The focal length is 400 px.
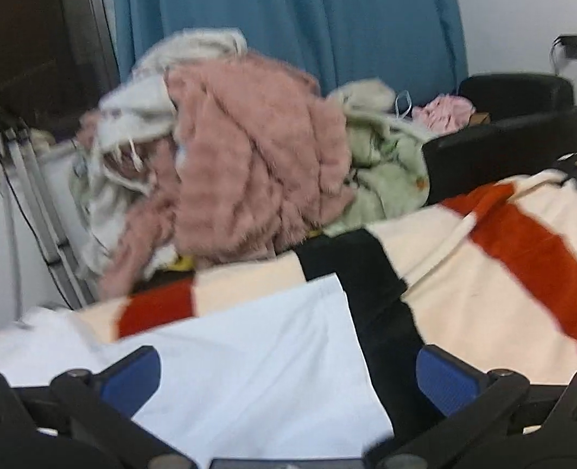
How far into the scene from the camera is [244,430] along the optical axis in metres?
0.243

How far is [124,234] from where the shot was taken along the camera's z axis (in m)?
0.970

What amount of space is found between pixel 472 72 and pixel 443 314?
5.147 ft

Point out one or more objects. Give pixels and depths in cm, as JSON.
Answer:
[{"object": "shirt", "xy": [261, 368], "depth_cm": 29.6}, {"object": "blanket", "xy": [527, 265], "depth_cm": 32.3}, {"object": "black armchair", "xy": [517, 124], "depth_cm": 89.9}]

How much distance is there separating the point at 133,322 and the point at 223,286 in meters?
0.101

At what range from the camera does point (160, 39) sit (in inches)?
48.58

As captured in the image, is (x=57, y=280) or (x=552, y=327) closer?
(x=552, y=327)

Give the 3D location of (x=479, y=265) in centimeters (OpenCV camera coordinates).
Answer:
(17.7, 2.7, 34.3)

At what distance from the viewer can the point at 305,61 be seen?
1380mm

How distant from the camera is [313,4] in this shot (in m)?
1.288

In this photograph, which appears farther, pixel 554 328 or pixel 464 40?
pixel 464 40

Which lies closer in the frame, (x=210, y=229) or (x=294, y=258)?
(x=294, y=258)

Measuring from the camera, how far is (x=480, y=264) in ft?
1.131

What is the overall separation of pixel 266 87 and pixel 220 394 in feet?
2.716

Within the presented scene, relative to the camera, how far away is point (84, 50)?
1314 millimetres

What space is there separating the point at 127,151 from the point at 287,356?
0.781 metres

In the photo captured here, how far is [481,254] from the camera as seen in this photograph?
0.355m

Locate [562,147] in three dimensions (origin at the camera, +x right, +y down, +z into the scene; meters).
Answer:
(0.780, -0.259, 0.938)
